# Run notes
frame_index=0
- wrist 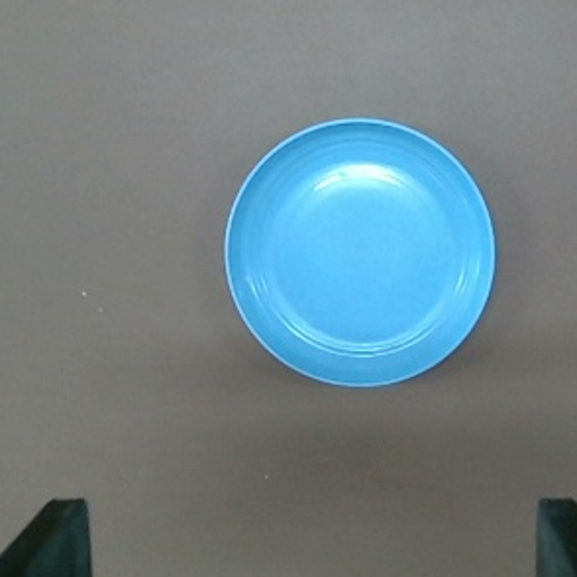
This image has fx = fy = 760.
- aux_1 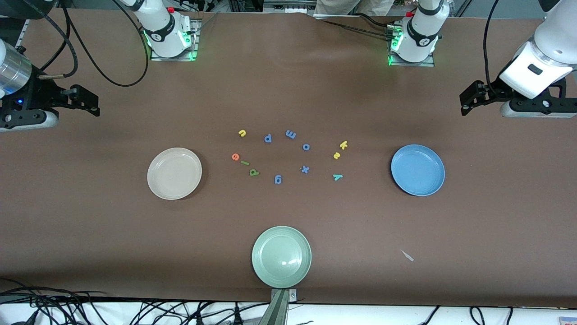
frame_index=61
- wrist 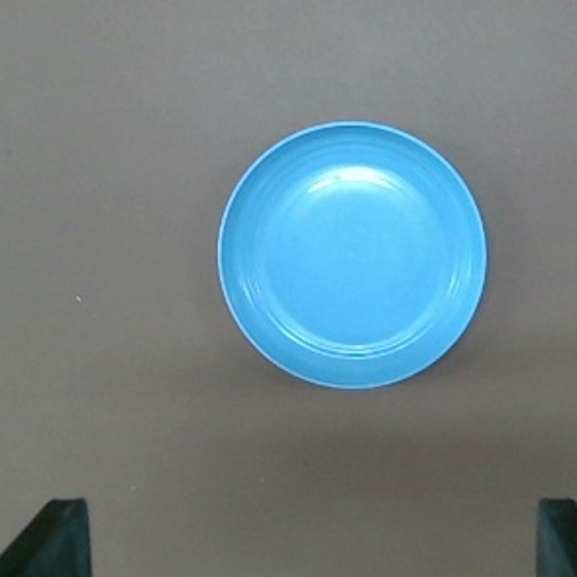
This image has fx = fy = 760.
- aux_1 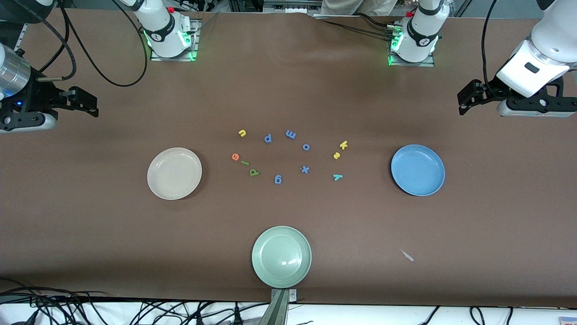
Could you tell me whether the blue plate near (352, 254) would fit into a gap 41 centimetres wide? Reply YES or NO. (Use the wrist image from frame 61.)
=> YES
